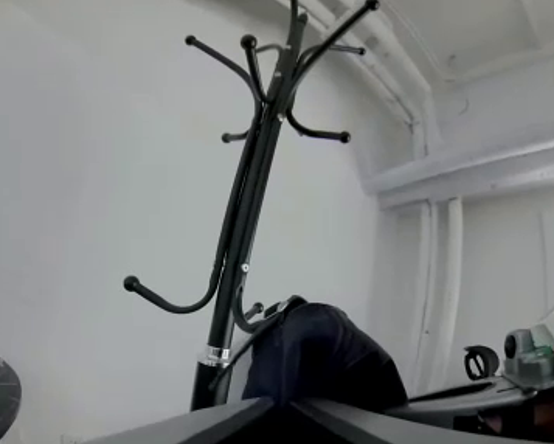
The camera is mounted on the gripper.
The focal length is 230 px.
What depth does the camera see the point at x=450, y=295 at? The point at x=450, y=295 is at a depth of 114.7 cm.
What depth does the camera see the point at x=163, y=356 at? The point at x=163, y=356 is at a depth of 73.0 cm.
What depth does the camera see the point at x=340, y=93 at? The point at x=340, y=93 is at a depth of 170.6 cm.
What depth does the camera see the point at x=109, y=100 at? The point at x=109, y=100 is at a depth of 84.3 cm.
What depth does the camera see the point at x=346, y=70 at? The point at x=346, y=70 is at a depth of 184.5 cm.
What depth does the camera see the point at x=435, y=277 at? The point at x=435, y=277 is at a depth of 128.2 cm.
